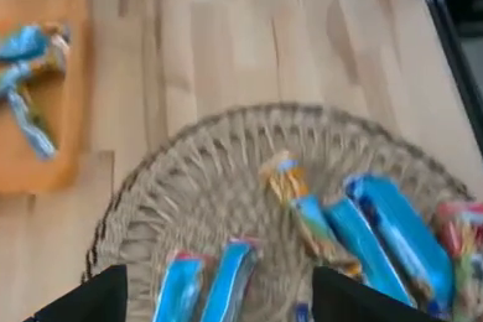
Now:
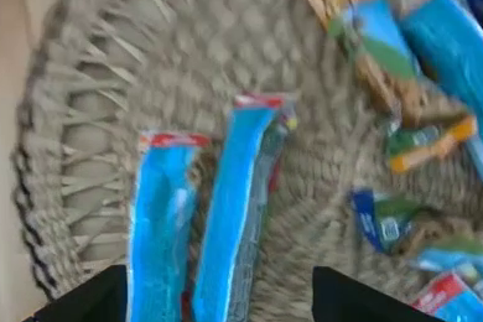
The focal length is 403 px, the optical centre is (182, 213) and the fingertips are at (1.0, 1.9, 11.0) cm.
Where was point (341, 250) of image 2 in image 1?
out of view
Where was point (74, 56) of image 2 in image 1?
[137, 202]
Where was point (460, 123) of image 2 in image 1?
[353, 266]
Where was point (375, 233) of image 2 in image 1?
out of view
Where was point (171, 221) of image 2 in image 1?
[183, 303]
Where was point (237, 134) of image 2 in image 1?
[227, 256]
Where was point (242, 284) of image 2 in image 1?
out of view
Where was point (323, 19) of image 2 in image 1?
[282, 202]
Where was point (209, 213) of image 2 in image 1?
[206, 305]
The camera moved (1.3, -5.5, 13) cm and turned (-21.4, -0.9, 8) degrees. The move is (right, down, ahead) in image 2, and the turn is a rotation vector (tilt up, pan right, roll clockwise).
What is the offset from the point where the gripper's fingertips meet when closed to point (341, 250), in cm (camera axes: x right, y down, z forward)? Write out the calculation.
Match in image 1: out of view, so can't triangulate
Estimated depth ≈ 21.4 cm
Right of the camera = (x - centre x) * depth / focal length = (341 - 182) * 21.4 / 403 = 8.4 cm
Down from the camera = (y - centre y) * depth / focal length = (250 - 213) * 21.4 / 403 = 2.0 cm
Offset = (right, down, depth) - fingertips = (8.4, 2.0, 21.4) - (1.0, 1.9, 11.0) = (7.4, 0.1, 10.4) cm
Between the fingers? no
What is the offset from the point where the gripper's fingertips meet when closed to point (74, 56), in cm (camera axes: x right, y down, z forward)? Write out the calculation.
Match in image 1: (137, 202)
Lens distortion: small
Corrected for the turn = (137, 202) rotated by (21.4, 0.9, -8) degrees = (128, 50)
Disparity in x = 128 - 74 = 54 px
Pixels from centre = 128 - 182 = -54 px
Depth = (focal length * move right - pixels from centre * move ahead) / disparity = (403 * 1.3 - (-54) * 13) / 54 = (523.9 - (-702)) / 54 = 1225.9 / 54 = 22.7 cm
Right of the camera = (x - centre x) * depth / focal length = (74 - 182) * 22.7 / 403 = -6.1 cm
Down from the camera = (y - centre y) * depth / focal length = (56 - 213) * 22.7 / 403 = -8.8 cm
Offset = (right, down, depth) - fingertips = (-6.1, -8.8, 22.7) - (1.0, 1.9, 11.0) = (-7.1, -10.7, 11.7) cm
Between the fingers? no
